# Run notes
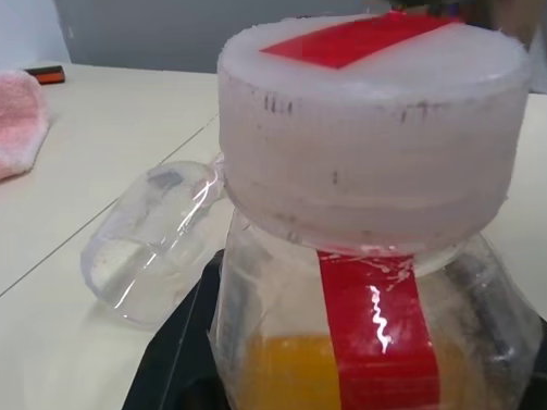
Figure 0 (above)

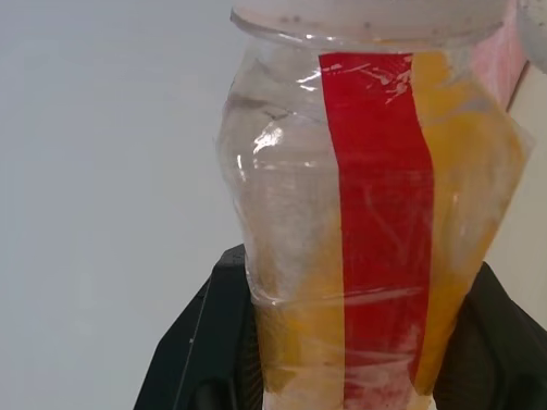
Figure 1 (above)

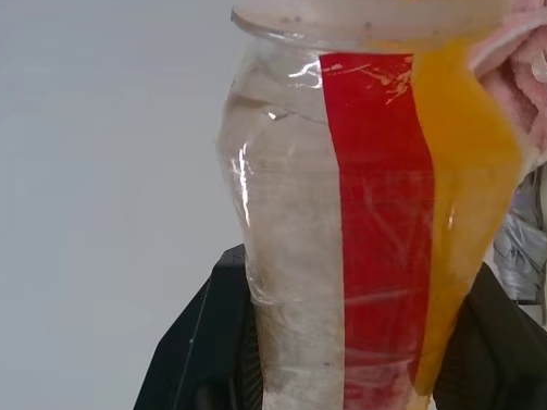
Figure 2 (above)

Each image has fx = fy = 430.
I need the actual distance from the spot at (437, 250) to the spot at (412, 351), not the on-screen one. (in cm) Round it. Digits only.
2

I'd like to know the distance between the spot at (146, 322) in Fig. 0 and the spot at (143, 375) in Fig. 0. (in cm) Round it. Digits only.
18

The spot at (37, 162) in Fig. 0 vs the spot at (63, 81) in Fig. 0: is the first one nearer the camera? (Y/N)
Y

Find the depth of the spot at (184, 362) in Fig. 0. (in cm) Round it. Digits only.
6

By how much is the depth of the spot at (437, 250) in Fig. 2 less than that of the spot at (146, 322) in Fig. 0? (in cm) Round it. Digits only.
17

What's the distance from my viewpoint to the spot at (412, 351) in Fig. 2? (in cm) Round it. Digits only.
7

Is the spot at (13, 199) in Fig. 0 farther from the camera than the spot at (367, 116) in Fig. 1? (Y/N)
Y

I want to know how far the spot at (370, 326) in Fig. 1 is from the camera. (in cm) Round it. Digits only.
6

